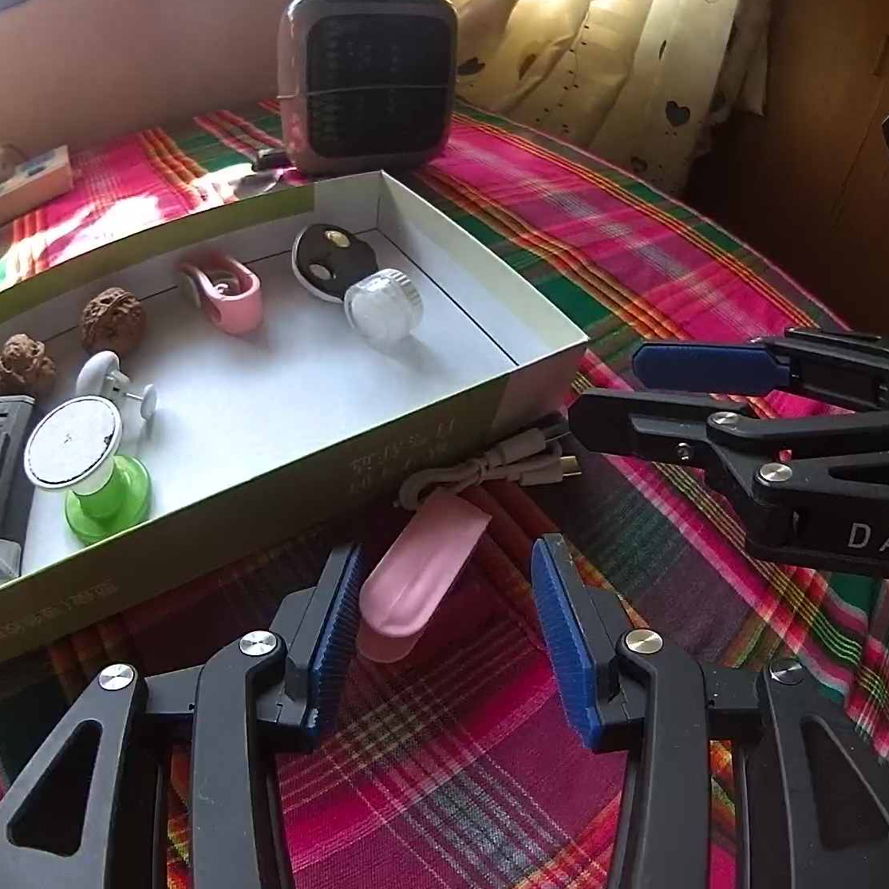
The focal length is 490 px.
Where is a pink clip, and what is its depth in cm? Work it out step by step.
Location: (423, 563)
Endpoints: (382, 558), (444, 596)
Apparent size = sqrt((444 - 382)^2 + (596 - 558)^2) = 73 px
Actual size: about 1.8 cm
Depth = focal length * actual size / apparent size = 490 * 1.8 / 73 = 12.1 cm
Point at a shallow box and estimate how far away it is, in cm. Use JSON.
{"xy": [281, 425], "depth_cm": 16.1}
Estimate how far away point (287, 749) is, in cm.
6.3
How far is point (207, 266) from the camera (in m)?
0.19
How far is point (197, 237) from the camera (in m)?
0.19
